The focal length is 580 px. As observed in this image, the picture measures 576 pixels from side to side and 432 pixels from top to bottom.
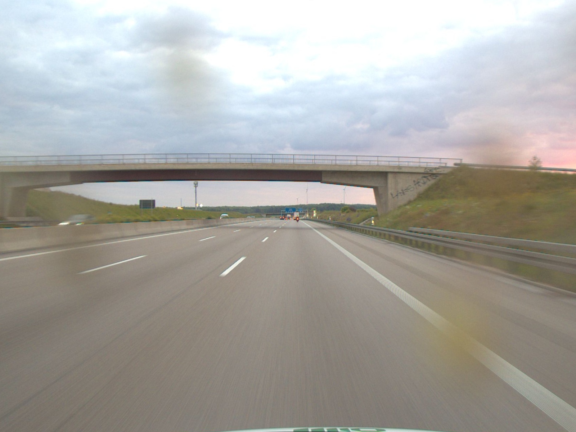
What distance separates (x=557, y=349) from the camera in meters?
6.63

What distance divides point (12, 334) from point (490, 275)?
11613 millimetres

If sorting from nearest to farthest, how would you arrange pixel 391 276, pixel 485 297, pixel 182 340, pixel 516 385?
pixel 516 385, pixel 182 340, pixel 485 297, pixel 391 276

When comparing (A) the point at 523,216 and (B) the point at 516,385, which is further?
(A) the point at 523,216

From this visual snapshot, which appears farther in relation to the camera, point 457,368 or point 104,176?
point 104,176

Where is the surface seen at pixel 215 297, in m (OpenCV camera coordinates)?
(-1.32, 1.42, 10.67)

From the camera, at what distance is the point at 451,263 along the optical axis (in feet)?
61.4

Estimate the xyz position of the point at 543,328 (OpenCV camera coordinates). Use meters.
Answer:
(3.56, 1.49, 7.99)

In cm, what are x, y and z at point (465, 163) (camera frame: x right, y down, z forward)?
(2045, -578, 6624)

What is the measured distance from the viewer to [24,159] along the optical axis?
6672 centimetres

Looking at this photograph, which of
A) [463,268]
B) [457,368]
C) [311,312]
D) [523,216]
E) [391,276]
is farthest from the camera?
[523,216]

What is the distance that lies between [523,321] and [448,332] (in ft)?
5.33

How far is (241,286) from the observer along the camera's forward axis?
12277 millimetres

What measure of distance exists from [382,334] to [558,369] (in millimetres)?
2294

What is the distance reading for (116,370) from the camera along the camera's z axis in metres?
5.74

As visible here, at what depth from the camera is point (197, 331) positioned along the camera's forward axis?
7673 mm

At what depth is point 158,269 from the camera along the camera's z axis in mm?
15953

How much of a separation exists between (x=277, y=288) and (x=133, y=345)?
5543mm

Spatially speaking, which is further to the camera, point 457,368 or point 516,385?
point 457,368

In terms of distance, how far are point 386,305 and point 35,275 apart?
8738mm

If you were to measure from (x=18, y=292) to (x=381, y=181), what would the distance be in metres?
59.0

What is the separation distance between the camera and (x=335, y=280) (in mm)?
13545

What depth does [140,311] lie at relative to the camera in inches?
361
